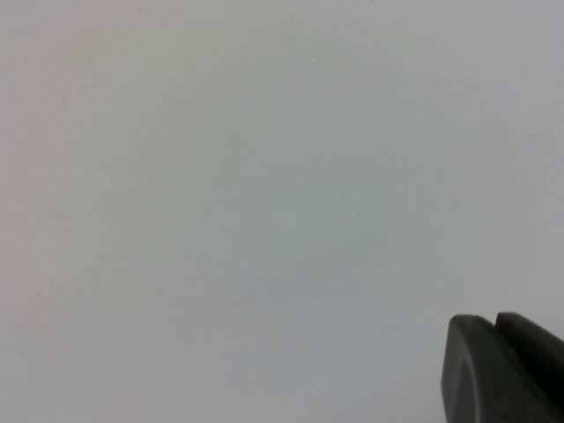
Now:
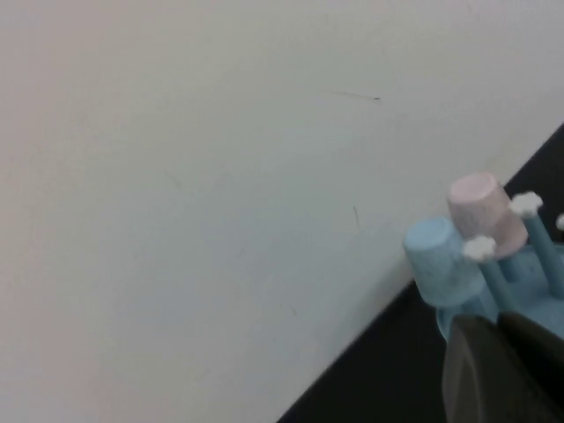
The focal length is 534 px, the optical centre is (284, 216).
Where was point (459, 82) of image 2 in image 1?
out of view
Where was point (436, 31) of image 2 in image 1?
out of view
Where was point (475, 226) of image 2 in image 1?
out of view
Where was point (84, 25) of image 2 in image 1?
[338, 244]
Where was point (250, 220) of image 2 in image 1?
out of view
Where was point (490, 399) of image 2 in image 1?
on the gripper
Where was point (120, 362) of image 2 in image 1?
out of view
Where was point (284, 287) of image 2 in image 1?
out of view
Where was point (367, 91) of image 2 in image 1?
out of view
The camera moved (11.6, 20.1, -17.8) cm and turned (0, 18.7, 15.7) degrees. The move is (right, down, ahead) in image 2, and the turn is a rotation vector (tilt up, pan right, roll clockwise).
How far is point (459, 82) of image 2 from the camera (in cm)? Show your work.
Same point in image 1: out of view, so can't triangulate
Depth by eye ~ 76.5 cm
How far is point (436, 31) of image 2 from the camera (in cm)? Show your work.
Same point in image 1: out of view, so can't triangulate
Depth by eye ~ 72.7 cm
